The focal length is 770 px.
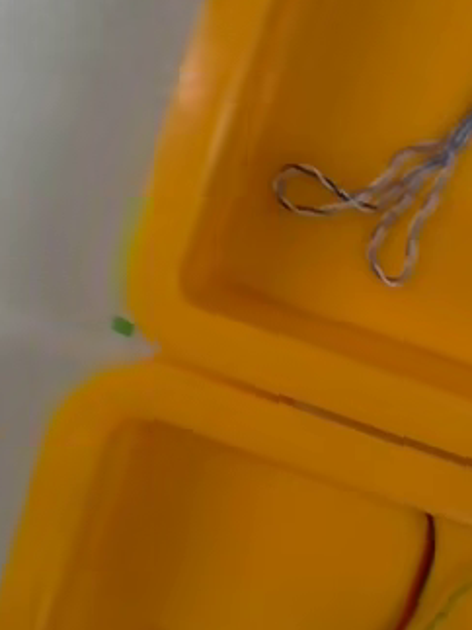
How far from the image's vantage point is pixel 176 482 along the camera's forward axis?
10.62 inches

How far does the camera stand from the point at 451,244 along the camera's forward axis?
0.258 m

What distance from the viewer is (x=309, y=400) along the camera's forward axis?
0.201 m

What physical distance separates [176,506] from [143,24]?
166 millimetres

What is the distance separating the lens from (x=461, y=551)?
26.7 cm

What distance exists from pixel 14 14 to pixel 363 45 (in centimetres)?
11.8

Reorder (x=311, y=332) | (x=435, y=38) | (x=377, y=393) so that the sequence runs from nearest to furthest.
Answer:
(x=377, y=393) < (x=311, y=332) < (x=435, y=38)

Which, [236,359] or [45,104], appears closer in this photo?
[236,359]

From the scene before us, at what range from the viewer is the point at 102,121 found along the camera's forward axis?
0.858ft

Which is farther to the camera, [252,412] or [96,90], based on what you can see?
[96,90]

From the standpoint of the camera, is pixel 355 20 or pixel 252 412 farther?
pixel 355 20

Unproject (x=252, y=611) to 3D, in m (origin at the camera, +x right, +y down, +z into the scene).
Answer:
(0.006, 0.105, 0.272)

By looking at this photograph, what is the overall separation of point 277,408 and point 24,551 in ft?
0.260

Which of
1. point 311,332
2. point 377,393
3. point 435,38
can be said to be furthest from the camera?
point 435,38

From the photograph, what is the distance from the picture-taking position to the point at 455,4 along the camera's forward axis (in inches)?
9.91

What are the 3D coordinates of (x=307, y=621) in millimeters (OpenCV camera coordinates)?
(25, 108, 271)

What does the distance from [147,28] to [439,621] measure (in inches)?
8.99

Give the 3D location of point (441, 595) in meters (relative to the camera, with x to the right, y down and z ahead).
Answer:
(0.072, 0.099, 0.269)

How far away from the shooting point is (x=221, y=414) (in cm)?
20.2

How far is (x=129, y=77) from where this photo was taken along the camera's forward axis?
26.1 centimetres

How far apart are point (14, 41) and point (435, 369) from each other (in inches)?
6.94

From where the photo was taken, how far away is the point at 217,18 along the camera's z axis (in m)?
0.193

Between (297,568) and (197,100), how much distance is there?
16.5cm
